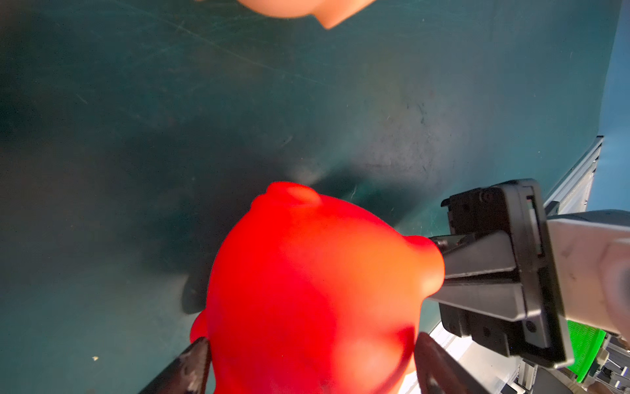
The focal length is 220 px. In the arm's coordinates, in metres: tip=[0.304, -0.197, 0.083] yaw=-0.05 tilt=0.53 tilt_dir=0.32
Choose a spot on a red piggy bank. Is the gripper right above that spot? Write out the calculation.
Red piggy bank: at (320, 285)
Spot straight below the gripper: (311, 329)
Error right in the image ≈ -0.001 m
Error up in the image ≈ 0.027 m
Image right, in the arm's axes = (cos(yaw), sin(yaw)) = (cos(-0.05), sin(-0.05)) = (0.999, -0.050)
Image up, in the arm's axes = (-sin(yaw), cos(yaw)) = (0.050, 0.999)
Move = error right * image right + error up * image up = -0.001 * (0.999, -0.050) + 0.027 * (0.050, 0.999) = (0.000, 0.027) m
Target = tip + move = (0.304, -0.197) + (0.000, 0.027) = (0.304, -0.170) m
Distance to move = sqrt(0.000^2 + 0.027^2) = 0.027 m
Lined up (within 0.02 m)? 0.027 >= 0.02, so no
